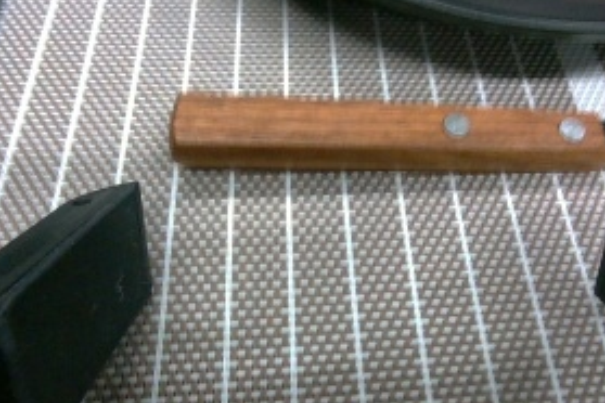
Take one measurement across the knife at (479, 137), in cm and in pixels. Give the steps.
Actual size ~ 1.4 cm
Opposite edges: (478, 171), (480, 108)
Apparent size = sqrt((480 - 478)**2 + (171 - 108)**2) = 63 px
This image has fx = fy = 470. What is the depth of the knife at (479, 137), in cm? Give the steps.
Distance = focal length * actual size / apparent size = 470 * 1.4 / 63 = 10.4 cm
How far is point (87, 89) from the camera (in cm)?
11.7
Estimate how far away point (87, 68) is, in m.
0.12
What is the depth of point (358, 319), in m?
0.10
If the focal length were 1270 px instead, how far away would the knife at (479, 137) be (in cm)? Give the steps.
Distance = focal length * actual size / apparent size = 1270 * 1.4 / 63 = 28.2 cm
